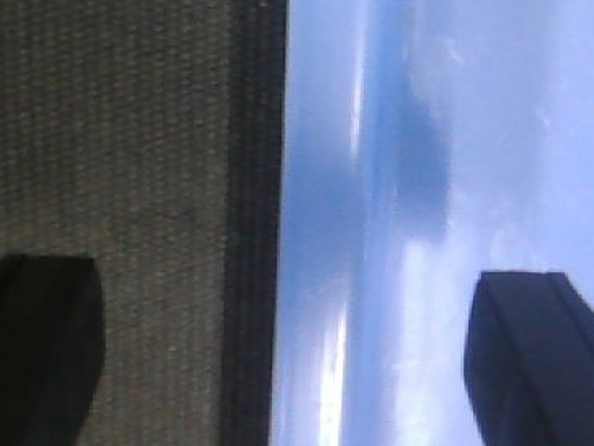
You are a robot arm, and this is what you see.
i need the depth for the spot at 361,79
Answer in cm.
Approximately 15.6 cm.
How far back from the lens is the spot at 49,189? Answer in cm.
The camera is 17.1 cm from the spot at 49,189.
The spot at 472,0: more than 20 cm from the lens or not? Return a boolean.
false
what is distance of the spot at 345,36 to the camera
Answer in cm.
The depth is 15.2 cm.
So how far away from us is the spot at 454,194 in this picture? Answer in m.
The spot at 454,194 sits about 0.176 m away.
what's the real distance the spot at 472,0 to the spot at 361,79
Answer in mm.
My estimate is 32 mm.
